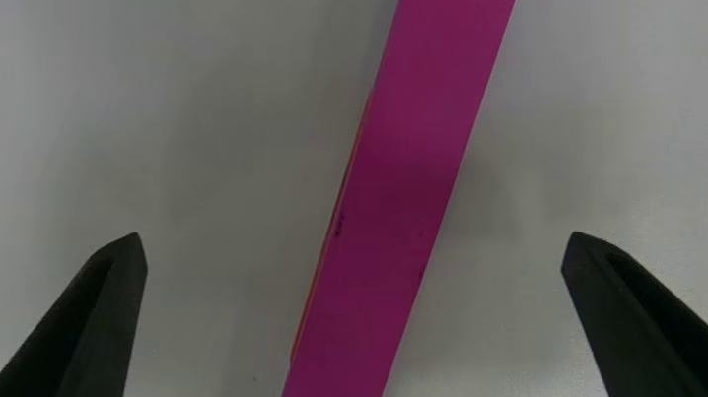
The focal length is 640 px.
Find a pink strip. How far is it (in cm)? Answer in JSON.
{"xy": [455, 7], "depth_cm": 11.0}
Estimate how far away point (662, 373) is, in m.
0.087
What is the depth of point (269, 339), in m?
0.141
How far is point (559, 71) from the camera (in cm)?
12.7
